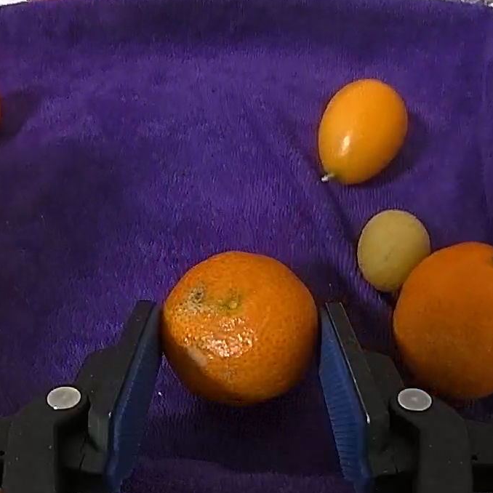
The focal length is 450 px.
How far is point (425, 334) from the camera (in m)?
0.104
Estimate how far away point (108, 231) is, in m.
0.161
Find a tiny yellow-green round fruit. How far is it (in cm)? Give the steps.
Position in the image: (394, 242)
Opposite edges: (364, 278), (415, 217)
Span in the image = √((415 − 364)² + (278 − 217)²) = 80 px
Real span ≈ 2.4 cm
Distance from the camera = focal length × real span / span in the image = 450 × 2.4 / 80 = 13.5 cm
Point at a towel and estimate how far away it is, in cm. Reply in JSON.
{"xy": [155, 140], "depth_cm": 18.6}
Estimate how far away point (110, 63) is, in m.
0.219
